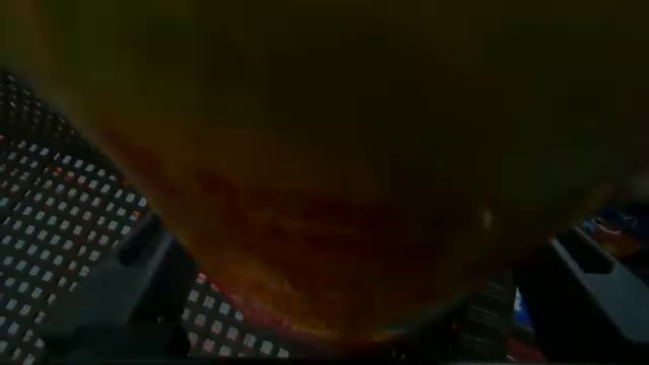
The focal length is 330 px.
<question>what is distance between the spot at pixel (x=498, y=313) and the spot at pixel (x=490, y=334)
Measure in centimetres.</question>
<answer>0.9 cm.</answer>
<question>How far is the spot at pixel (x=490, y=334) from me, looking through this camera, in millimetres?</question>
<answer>130 mm.</answer>
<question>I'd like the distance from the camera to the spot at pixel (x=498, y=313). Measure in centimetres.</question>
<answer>13.2 cm.</answer>
